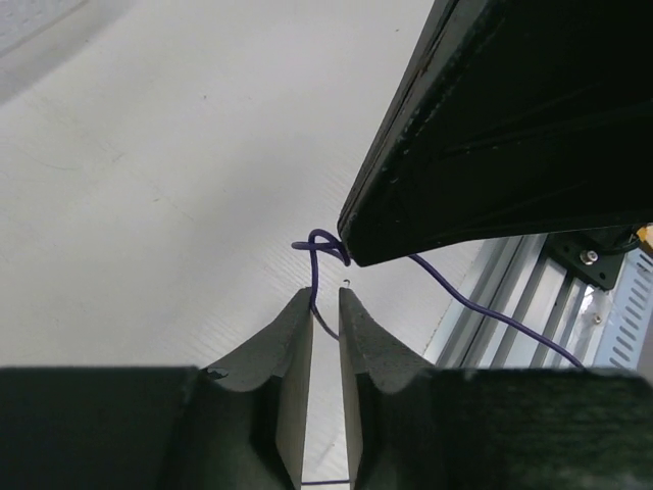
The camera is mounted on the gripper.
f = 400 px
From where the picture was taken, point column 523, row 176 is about 76 mm away.
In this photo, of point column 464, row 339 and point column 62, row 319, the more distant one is point column 464, row 339.
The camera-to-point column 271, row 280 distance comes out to 285 mm.
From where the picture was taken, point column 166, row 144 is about 300 mm away.
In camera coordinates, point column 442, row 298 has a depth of 315 mm.
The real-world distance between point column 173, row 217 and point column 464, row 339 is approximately 235 mm.
